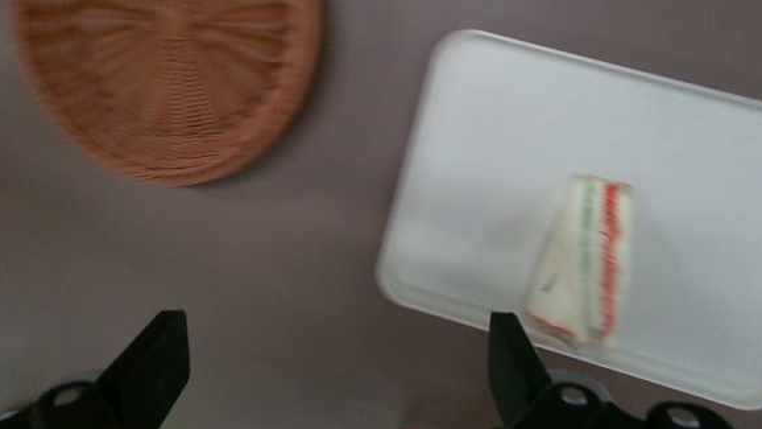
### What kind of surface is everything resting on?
They are on a plain, greyish-brown surface.

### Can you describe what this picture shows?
A wedge-shaped item that looks like a sandwich lies on a white tray, with a round woven basket at the upper left and two black gripper fingers at the bottom.

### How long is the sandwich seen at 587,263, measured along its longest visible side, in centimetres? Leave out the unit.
15.5

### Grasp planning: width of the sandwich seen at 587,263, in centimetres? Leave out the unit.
7.8

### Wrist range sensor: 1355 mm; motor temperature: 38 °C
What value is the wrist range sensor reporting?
1355 mm

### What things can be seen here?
wicker basket, white tray, wrapped sandwich, gripper fingers

